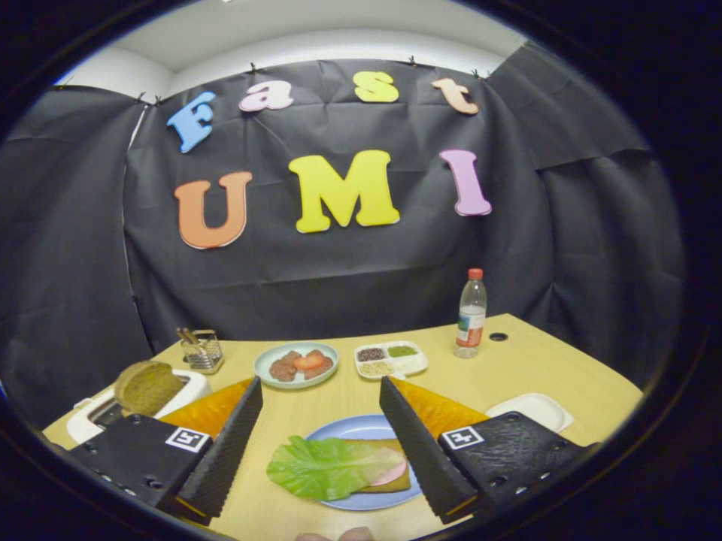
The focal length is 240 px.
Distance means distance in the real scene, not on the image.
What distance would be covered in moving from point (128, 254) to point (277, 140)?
812 millimetres

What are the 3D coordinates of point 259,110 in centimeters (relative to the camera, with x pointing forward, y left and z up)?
(70.4, 37.7, 76.2)

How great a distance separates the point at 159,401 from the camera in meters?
0.13

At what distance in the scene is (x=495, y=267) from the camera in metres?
0.87

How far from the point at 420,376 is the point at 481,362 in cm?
15.6

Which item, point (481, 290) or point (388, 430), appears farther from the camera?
point (481, 290)

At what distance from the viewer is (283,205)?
31.01 inches

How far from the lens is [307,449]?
8.68 inches

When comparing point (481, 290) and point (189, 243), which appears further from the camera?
point (189, 243)

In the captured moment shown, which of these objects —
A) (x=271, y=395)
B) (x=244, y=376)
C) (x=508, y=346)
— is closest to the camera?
(x=271, y=395)

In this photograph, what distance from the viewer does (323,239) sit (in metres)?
0.81

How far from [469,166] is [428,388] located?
34.47 inches

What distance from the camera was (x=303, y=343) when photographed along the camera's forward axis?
613mm

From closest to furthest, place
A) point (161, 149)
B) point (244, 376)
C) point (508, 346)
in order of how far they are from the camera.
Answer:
point (244, 376) → point (508, 346) → point (161, 149)

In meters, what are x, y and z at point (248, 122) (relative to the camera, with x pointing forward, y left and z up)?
(0.710, 0.418, 0.689)

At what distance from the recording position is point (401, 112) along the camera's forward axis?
768mm

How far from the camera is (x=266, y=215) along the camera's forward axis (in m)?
0.78

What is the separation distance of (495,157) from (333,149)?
0.67m

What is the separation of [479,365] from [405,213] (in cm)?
60.9

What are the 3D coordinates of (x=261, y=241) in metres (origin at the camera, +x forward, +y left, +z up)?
(0.785, 0.342, 0.118)

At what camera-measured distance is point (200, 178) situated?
0.72 m

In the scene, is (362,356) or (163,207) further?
(163,207)

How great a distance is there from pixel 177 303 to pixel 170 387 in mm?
790
